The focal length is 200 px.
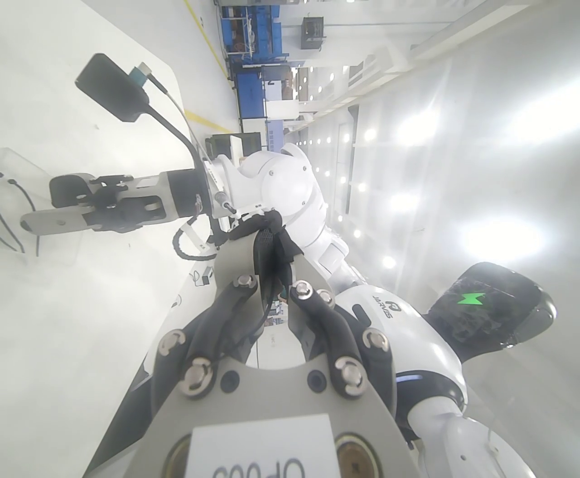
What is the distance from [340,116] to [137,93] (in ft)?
23.307

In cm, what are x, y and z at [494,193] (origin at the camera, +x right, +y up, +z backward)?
(344.0, 71.1, -323.1)

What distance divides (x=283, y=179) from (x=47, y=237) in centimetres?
30.3

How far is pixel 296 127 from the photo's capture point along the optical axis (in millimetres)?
6288

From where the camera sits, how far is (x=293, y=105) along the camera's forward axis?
5.876 m

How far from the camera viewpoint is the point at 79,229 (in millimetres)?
206

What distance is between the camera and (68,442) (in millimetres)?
256

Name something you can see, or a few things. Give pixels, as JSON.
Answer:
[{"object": "thin black zip tie", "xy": [265, 312]}, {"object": "clear tray", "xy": [31, 165]}]

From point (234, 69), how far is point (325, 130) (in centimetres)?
300.8

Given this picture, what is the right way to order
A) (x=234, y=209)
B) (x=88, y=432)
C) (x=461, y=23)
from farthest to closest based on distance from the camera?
1. (x=461, y=23)
2. (x=88, y=432)
3. (x=234, y=209)

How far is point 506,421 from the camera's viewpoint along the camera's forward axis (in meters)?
2.900

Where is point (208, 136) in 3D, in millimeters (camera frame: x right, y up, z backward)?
(-1137, 1618, -3248)

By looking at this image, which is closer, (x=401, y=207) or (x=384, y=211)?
(x=401, y=207)

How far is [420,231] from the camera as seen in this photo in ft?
14.291

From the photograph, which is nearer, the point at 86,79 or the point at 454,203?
the point at 86,79

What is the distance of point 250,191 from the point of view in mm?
235

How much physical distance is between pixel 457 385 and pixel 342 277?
32.1 centimetres

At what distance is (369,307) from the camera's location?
1.612 ft
